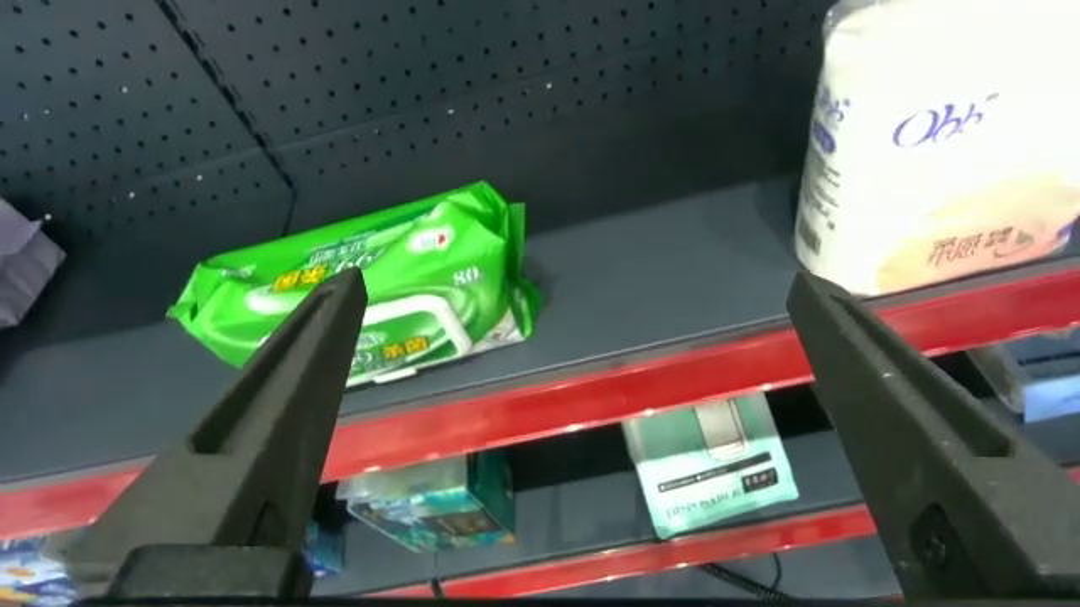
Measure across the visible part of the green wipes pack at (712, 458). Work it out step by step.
Real size ≈ 16.9 cm
Opposite edges: (640, 481), (779, 438)
Size in the image = √((779 − 640)² + (481 − 438)²) = 145 px
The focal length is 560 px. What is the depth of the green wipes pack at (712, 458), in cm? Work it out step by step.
Distance from the camera = focal length × real size ÷ size in the image = 560 × 16.9 ÷ 145 = 65.3 cm
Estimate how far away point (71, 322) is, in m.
0.491
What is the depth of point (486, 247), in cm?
30.7
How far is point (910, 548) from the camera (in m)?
0.090
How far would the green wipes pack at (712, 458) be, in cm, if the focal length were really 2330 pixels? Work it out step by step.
Distance from the camera = focal length × real size ÷ size in the image = 2330 × 16.9 ÷ 145 = 271.6 cm
